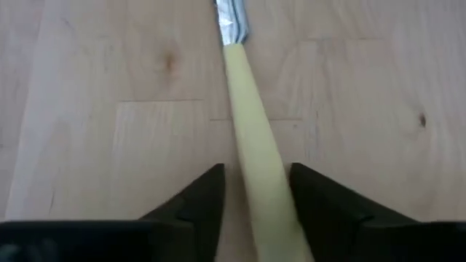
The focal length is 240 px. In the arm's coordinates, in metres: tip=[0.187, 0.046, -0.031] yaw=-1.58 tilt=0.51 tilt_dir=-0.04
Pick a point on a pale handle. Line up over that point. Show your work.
Pale handle: pixel (279, 239)
Spot straight below the gripper: (256, 172)
Error right in the image ~ 0.006 m
Error up in the image ~ -0.025 m
Image right, in the arm's axes = (cos(yaw), sin(yaw)) = (cos(-1.58), sin(-1.58)) = (-0.009, -1.000)
Image up, in the arm's axes = (-sin(yaw), cos(yaw)) = (1.000, -0.009)
Move = error right * image right + error up * image up = 0.006 * (-0.009, -1.000) + (-0.025) * (1.000, -0.009) = (-0.025, -0.006) m
Goal = tip + move = (0.187, 0.046) + (-0.025, -0.006) = (0.162, 0.040) m
Length of the move = sqrt((-0.025)**2 + (-0.006)**2) = 0.026 m
Lined up to begin with (within 0.02 m)? 0.026 >= 0.02, so no
